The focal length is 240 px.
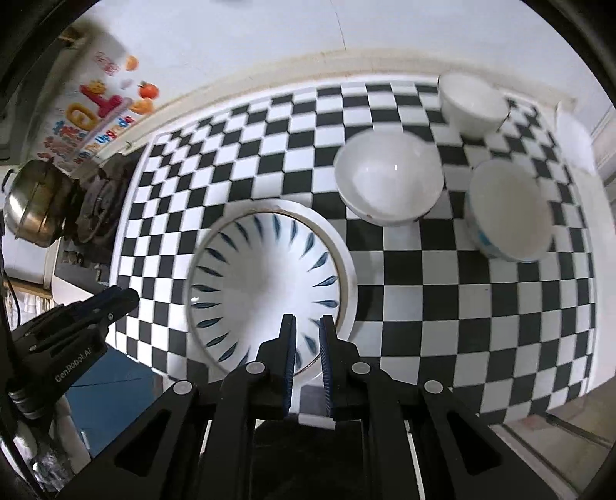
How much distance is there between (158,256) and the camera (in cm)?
34.0

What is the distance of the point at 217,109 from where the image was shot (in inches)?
15.49

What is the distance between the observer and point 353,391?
0.224ft

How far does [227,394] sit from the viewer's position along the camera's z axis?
62 millimetres

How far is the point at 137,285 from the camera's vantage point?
343mm

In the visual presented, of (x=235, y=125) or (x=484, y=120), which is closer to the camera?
(x=484, y=120)

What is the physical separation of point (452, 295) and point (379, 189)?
0.475 ft

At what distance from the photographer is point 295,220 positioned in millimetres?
230

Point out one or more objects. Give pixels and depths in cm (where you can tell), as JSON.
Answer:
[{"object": "wider white plate", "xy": [348, 277], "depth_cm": 20.3}, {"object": "gas burner", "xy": [99, 200]}, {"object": "blue-printed bowl", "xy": [508, 212]}, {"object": "metal pot", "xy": [34, 208]}, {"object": "plain white bowl", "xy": [389, 177], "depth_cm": 25.8}]

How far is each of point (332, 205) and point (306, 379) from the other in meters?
0.192

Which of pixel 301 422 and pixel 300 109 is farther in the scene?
pixel 300 109

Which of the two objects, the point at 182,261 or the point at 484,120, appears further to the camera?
the point at 182,261

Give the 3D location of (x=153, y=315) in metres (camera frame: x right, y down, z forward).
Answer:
(-0.246, 0.088, 0.318)

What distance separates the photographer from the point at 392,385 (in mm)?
65

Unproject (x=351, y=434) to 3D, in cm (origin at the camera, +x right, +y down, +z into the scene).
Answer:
(5.1, 19.2, 20.9)

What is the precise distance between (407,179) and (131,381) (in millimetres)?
1314

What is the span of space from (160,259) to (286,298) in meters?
0.241

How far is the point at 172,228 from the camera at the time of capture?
1.129 feet
